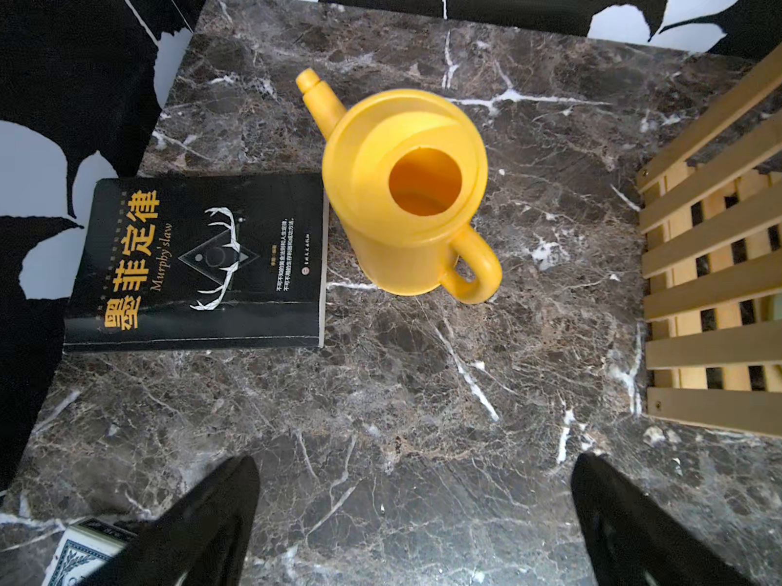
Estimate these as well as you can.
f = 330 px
Up/down (gripper camera) from the gripper's centerline to the yellow can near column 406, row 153	up
sideways offset of the yellow can from fingertips (cm; use signs: + is right)	-0.4
forward reach from fingertips to the yellow can (cm)	13.8
